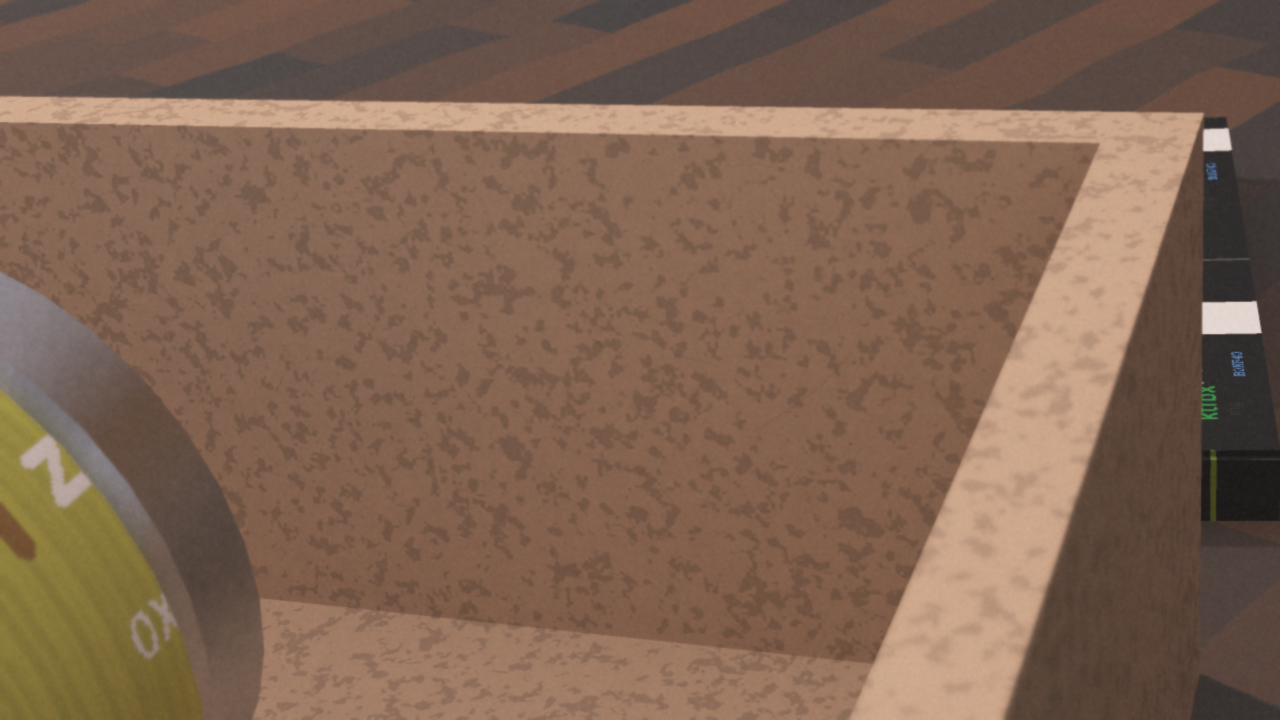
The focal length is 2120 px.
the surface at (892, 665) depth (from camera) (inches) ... 5.8
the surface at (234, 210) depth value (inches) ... 10.9
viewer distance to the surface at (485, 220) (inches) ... 10.4
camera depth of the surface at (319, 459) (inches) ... 11.4
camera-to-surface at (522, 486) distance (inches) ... 11.0
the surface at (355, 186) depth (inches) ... 10.6
